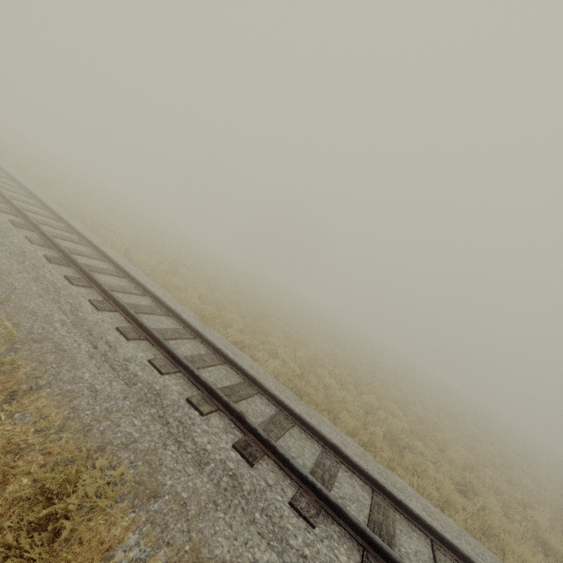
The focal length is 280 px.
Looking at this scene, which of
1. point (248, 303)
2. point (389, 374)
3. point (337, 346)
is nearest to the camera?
point (248, 303)

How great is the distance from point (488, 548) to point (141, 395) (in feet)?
27.1

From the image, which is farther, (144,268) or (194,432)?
(144,268)

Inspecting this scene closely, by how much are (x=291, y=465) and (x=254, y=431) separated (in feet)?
2.51

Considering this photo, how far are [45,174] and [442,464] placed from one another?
92.3 ft

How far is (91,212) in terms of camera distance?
16172mm

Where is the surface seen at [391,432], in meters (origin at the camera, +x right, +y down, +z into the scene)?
(3.83, 5.28, 9.84)

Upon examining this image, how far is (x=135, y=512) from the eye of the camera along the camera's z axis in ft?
9.53

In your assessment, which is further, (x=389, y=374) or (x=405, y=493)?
(x=389, y=374)

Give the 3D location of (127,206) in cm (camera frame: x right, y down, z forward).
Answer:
(-1632, -795, 2977)

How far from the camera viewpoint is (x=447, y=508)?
7156mm

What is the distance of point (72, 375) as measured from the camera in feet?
13.3

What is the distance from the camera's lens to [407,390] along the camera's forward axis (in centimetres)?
1842

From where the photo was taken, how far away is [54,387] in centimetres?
376

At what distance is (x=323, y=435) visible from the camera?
565cm

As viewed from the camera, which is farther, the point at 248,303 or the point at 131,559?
the point at 248,303

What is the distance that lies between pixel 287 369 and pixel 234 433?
4020 mm

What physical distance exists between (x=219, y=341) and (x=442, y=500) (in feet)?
23.7

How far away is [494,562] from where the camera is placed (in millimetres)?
5508

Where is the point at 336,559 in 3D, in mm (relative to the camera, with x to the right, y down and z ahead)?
(667, 3368, 3416)

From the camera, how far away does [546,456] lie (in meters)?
27.7

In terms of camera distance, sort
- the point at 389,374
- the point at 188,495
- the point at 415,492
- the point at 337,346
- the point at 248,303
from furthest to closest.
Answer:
the point at 389,374
the point at 337,346
the point at 248,303
the point at 415,492
the point at 188,495

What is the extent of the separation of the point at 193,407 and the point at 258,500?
1671mm
